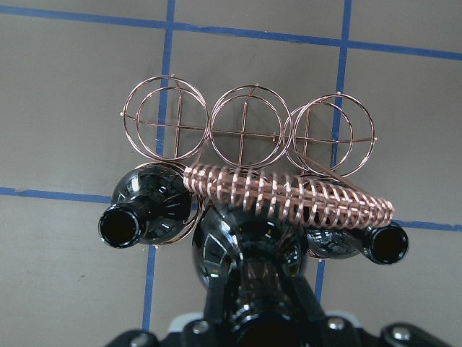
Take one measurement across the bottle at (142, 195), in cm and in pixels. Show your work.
Physical size ≈ 6.8 cm
Opposite edges: (139, 166), (148, 243)
Size in the image = √((148 - 139)² + (243 - 166)²) = 78 px
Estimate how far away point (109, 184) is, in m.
0.454
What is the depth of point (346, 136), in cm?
45.9
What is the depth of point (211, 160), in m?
0.456
